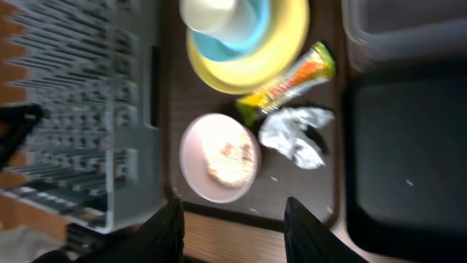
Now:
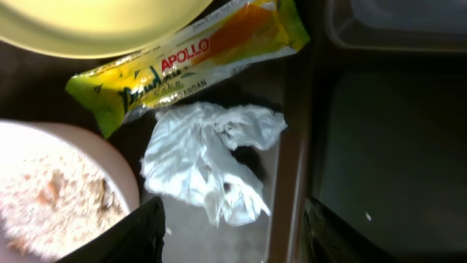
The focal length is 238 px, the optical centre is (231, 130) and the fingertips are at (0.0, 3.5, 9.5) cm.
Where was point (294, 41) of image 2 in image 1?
[328, 74]
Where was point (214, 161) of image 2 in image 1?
[291, 133]
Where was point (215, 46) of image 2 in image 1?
[294, 81]
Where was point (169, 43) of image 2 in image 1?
[273, 83]
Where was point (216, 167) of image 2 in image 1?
[292, 136]
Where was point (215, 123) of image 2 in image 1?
[293, 116]
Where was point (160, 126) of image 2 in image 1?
[268, 118]
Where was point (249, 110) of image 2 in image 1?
[310, 109]
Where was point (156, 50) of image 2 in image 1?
[267, 86]
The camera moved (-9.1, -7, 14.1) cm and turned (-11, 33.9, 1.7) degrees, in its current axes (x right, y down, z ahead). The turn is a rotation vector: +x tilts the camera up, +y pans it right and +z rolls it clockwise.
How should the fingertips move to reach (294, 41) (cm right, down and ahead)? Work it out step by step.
In image 1: (328, 74)
Lens distortion: small
With the camera's turn undone = (328, 74) rotated by (11, -33.9, -1.7) degrees = (180, 26)
Shift in x = 180 - 294 = -114 px
Pixels from centre = 180 - 231 = -51 px
Depth = (focal length × move right - pixels from centre × move ahead) / shift = (238 × (-9.1) - (-51) × 14.1) / (-114) = (-2165.8 - (-719.1)) / (-114) = -1446.7 / (-114) = 12.7 cm
Right of the camera = (x - centre x) × depth / focal length = (294 - 231) × 12.7 / 238 = 3.4 cm
Down from the camera = (y - centre y) × depth / focal length = (41 - 130) × 12.7 / 238 = -4.7 cm
From the fingertips = (right, down, depth) - fingertips = (3.4, -4.7, 12.7) - (0.0, 3.5, 9.5) = (3.4, -8.2, 3.2) cm
Between the fingers? no
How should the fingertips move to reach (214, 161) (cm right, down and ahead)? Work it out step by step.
In image 1: (291, 133)
Lens distortion: small
With the camera's turn undone = (291, 133) rotated by (11, -33.9, -1.7) degrees = (144, 85)
Shift in y = 85 - 161 = -76 px
Pixels from centre = 85 - 130 = -45 px
Depth = (focal length × move down - pixels from centre × move ahead) / shift = (238 × (-7) - (-45) × 14.1) / (-76) = (-1666 - (-634.5)) / (-76) = -1031.5 / (-76) = 13.6 cm
Right of the camera = (x - centre x) × depth / focal length = (214 - 231) × 13.6 / 238 = -1.0 cm
Down from the camera = (y - centre y) × depth / focal length = (161 - 130) × 13.6 / 238 = 1.8 cm
From the fingertips = (right, down, depth) - fingertips = (-1.0, 1.8, 13.6) - (0.0, 3.5, 9.5) = (-1.0, -1.7, 4.1) cm
Between the fingers? no
